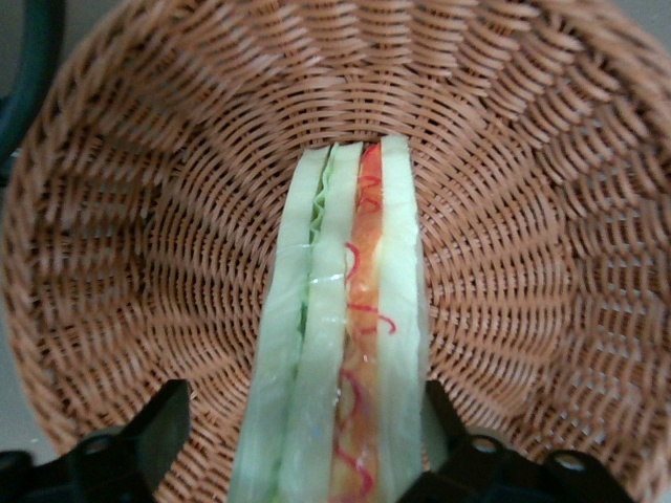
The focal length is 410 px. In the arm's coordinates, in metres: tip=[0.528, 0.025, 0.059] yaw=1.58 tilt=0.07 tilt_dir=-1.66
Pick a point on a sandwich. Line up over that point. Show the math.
Sandwich: at (341, 367)
Where the gripper would land: (308, 387)
Gap right in the image ≈ 0.016 m
Gap up in the image ≈ 0.027 m
Image right, in the arm's axes = (cos(yaw), sin(yaw)) = (cos(1.58), sin(1.58)) = (-0.009, 1.000)
Image up, in the arm's axes = (-sin(yaw), cos(yaw)) = (-1.000, -0.009)
Move = gap right × image right + gap up × image up = 0.016 × (-0.009, 1.000) + 0.027 × (-1.000, -0.009) = (-0.027, 0.016) m
Goal = tip + move = (0.528, 0.025) + (-0.027, 0.016) = (0.501, 0.041) m
Length of the move = √((-0.027)² + 0.016²) = 0.031 m
Lined up already (within 0.02 m)? 0.031 ≥ 0.02, so no
